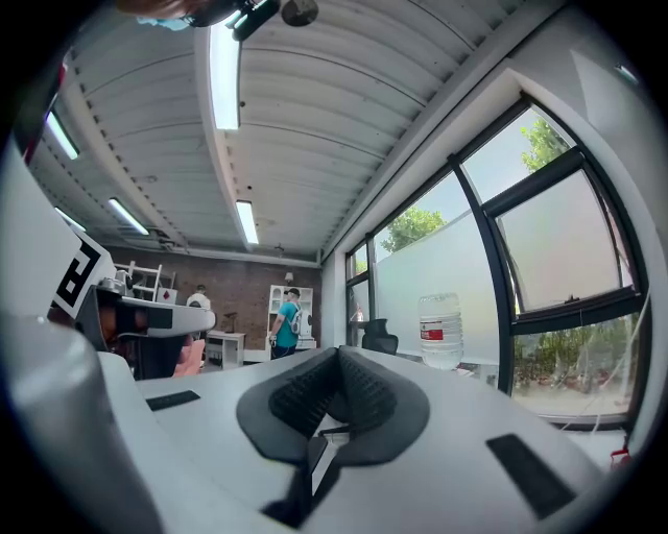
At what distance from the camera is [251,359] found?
3.56m

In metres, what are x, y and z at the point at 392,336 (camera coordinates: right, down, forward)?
(0.529, 0.624, 1.352)

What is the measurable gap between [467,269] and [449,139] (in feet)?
4.25

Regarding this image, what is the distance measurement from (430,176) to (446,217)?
1.906ft

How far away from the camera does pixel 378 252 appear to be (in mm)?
2724

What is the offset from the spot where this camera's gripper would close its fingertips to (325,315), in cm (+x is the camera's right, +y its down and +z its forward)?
(-28.4, 120.5, 405.7)

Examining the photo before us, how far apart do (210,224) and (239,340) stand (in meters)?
2.87

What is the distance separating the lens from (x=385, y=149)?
5.400 ft

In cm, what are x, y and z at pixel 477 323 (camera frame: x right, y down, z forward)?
(122.6, 47.4, 105.2)

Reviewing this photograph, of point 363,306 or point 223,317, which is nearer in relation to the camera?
point 363,306

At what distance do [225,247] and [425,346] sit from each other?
5087mm

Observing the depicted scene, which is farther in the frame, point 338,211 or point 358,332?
point 358,332

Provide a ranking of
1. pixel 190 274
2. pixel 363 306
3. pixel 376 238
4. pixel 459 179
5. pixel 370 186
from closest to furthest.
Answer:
pixel 459 179
pixel 370 186
pixel 376 238
pixel 363 306
pixel 190 274

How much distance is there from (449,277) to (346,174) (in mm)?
1883

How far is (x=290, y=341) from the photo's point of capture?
8.159 feet

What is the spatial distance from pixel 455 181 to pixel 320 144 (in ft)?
5.22

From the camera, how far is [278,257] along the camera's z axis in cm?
440.1

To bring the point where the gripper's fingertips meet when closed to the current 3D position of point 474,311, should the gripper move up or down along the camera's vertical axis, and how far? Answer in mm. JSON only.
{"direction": "down", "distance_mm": 318}

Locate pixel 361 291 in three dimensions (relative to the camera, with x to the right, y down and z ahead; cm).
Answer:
(54.8, 47.7, 330.1)

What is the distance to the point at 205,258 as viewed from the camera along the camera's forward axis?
3802 millimetres

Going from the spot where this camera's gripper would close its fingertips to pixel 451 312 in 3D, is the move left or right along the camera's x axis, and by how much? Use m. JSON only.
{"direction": "right", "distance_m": 0.656}

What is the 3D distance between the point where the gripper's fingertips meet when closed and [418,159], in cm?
198.7

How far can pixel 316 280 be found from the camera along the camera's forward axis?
4.79m

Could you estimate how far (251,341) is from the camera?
12.237ft

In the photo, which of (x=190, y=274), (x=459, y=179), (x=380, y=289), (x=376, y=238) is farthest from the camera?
(x=190, y=274)

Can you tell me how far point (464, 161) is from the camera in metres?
1.18

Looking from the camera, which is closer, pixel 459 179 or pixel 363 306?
pixel 459 179
